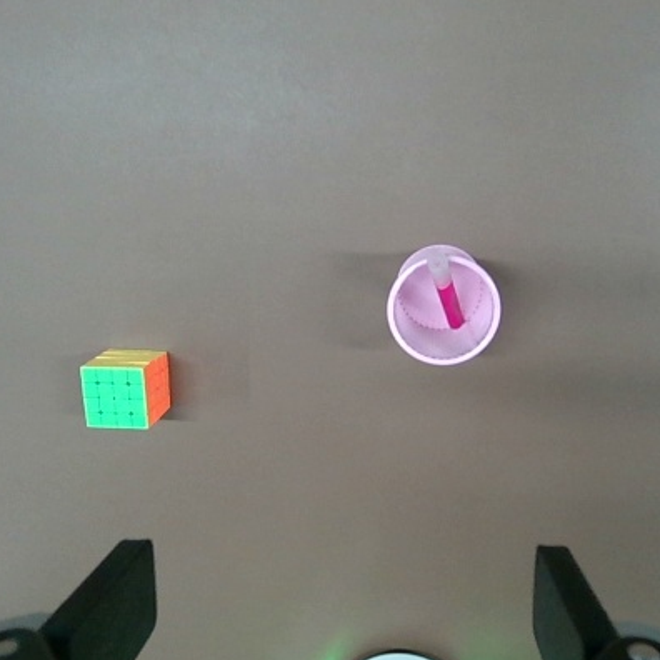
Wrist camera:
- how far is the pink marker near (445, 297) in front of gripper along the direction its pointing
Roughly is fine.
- Looks like 38 cm.
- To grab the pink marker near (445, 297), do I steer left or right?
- I'm going with right.
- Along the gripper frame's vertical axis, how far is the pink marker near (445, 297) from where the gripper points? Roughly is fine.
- It's 6 cm up.
